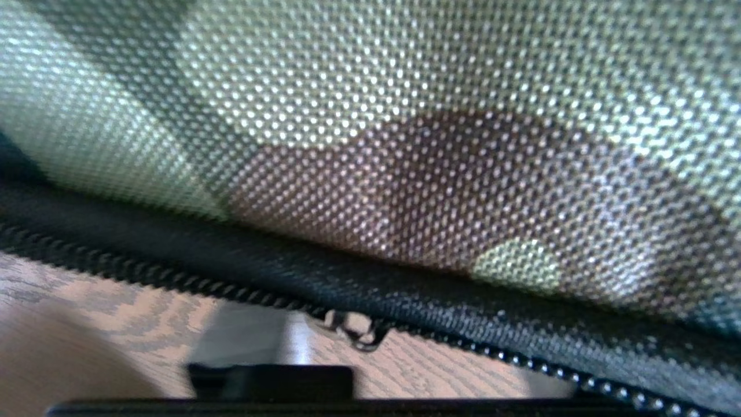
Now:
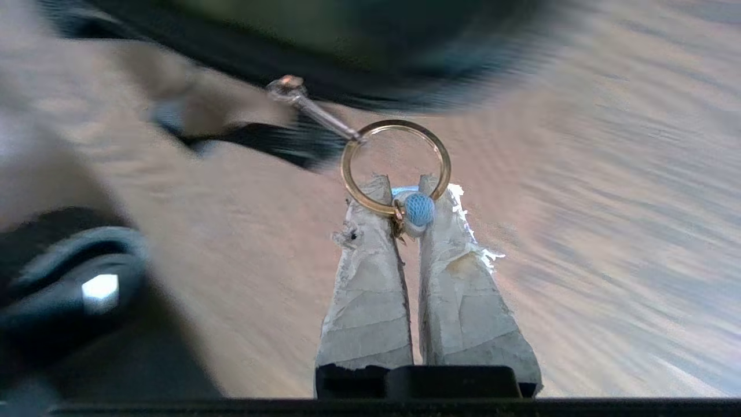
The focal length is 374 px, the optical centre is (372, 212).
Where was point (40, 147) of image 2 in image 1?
[92, 333]
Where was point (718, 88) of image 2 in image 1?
out of view
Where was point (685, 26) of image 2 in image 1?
out of view
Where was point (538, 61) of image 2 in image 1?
out of view
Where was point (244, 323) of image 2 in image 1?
out of view
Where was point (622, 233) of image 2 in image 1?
out of view
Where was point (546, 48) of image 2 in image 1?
out of view
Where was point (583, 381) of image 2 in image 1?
out of view
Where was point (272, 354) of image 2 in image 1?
out of view
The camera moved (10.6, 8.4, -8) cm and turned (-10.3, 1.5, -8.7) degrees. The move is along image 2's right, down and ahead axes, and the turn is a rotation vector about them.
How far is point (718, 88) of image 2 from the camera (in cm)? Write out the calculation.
Same point in image 1: out of view, so can't triangulate
Depth by eye ≈ 20.4 cm
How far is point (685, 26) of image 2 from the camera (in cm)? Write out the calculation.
Same point in image 1: out of view, so can't triangulate
Depth by eye ≈ 19.9 cm
